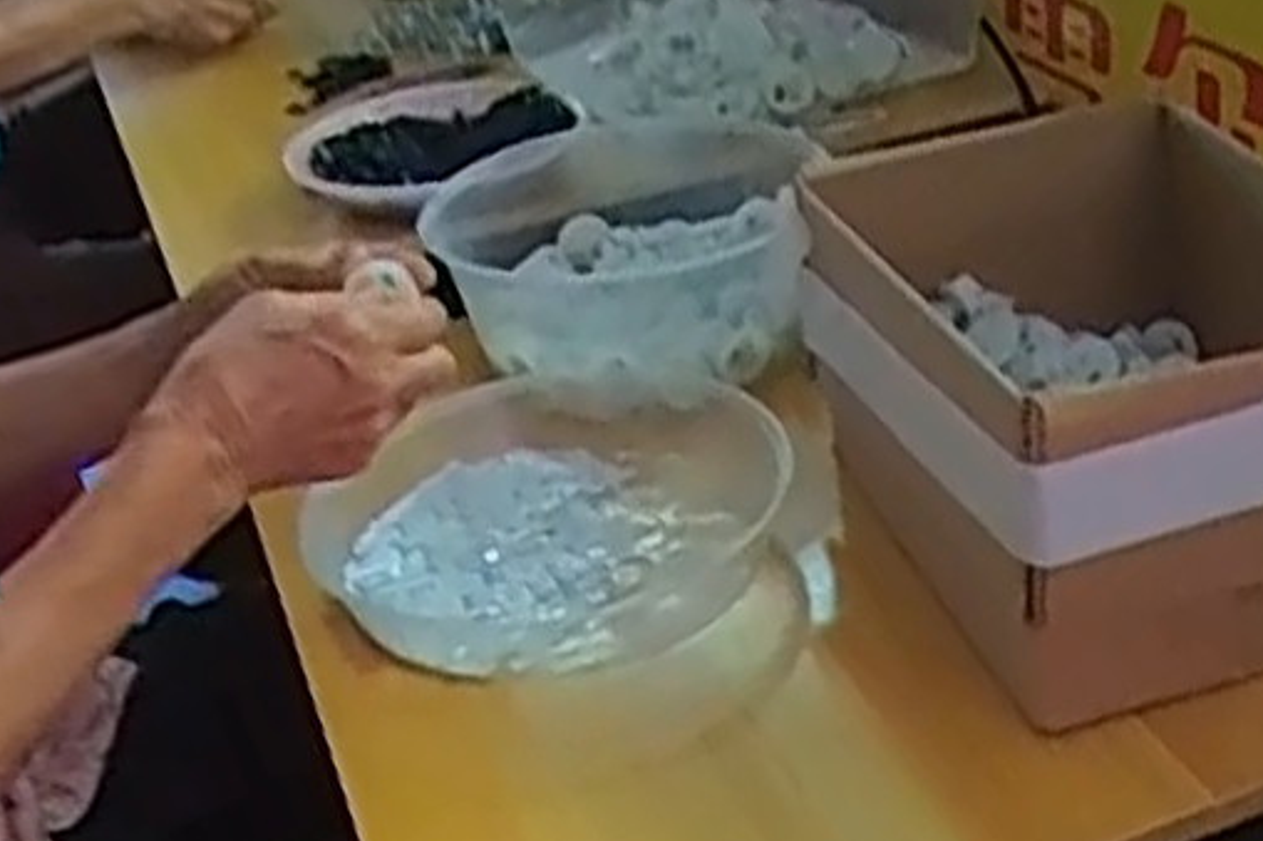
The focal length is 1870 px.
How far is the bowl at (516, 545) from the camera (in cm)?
91.0
